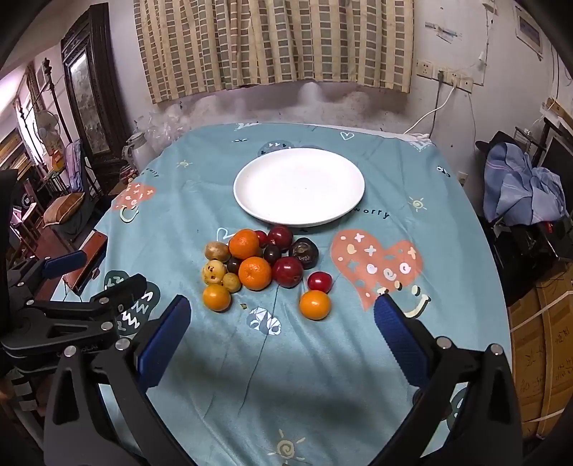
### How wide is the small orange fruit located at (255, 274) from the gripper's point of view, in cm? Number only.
4.6

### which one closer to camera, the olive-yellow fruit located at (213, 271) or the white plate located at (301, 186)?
olive-yellow fruit

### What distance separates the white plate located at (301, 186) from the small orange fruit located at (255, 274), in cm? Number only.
22.9

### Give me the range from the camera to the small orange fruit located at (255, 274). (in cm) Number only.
28.4

